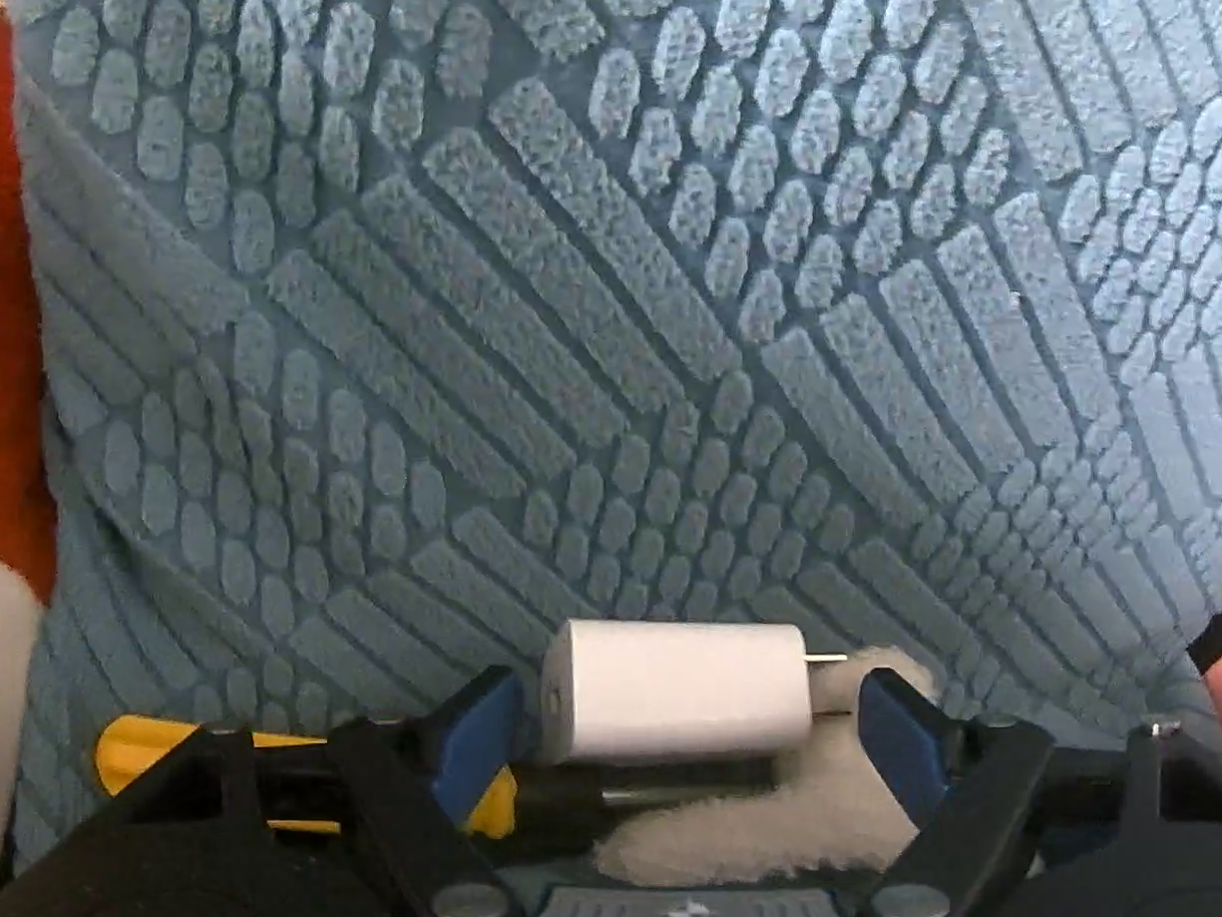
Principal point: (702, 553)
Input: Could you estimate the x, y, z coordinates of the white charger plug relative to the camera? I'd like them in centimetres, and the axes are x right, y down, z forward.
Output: (-0.3, 3.5, 13.9)
